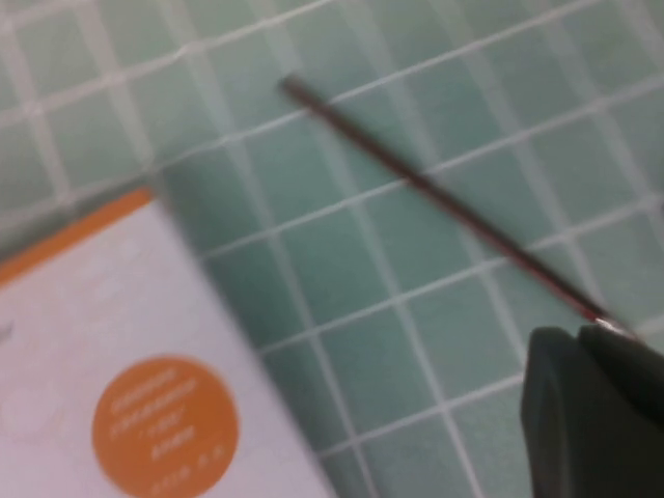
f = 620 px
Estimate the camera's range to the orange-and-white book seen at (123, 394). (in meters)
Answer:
0.228
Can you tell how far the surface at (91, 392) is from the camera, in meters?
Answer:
0.229
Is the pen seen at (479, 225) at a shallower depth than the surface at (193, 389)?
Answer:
No.
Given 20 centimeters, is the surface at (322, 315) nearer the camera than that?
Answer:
No.
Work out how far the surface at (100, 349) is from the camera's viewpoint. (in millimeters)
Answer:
232
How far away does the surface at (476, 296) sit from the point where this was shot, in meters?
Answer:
0.277
